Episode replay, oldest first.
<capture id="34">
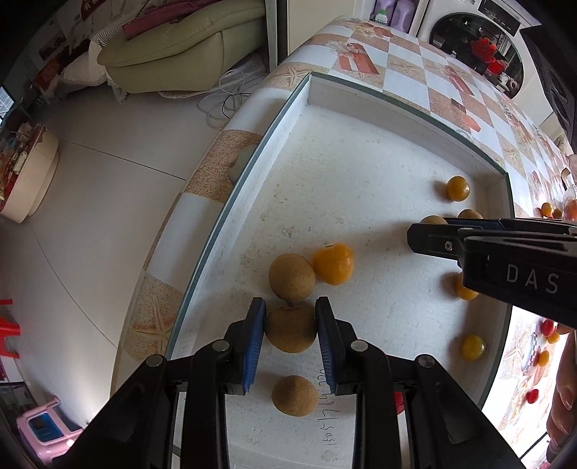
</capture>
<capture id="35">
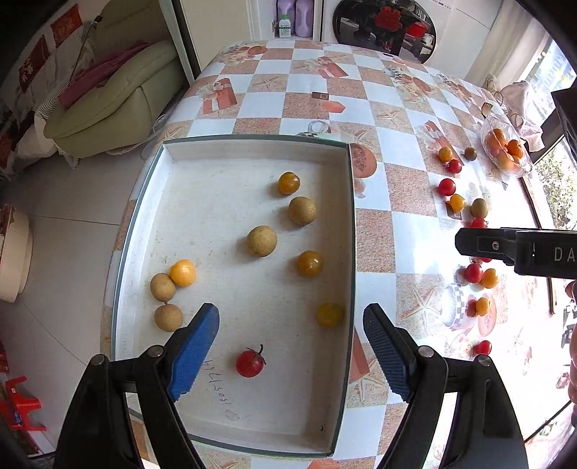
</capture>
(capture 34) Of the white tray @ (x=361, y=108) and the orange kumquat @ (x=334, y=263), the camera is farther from the white tray.
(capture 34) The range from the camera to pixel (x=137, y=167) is 32.8 in.
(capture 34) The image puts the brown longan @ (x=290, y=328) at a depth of 4.2 in.
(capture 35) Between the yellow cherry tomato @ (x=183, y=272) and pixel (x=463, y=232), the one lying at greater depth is the yellow cherry tomato @ (x=183, y=272).
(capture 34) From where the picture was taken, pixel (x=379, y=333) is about 5.0 in away.
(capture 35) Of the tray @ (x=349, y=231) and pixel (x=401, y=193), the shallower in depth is the tray @ (x=349, y=231).
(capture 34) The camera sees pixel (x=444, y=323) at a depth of 5.0 in.
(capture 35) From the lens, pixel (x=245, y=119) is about 10.4 in away.
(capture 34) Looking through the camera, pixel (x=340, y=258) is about 4.6 in away.
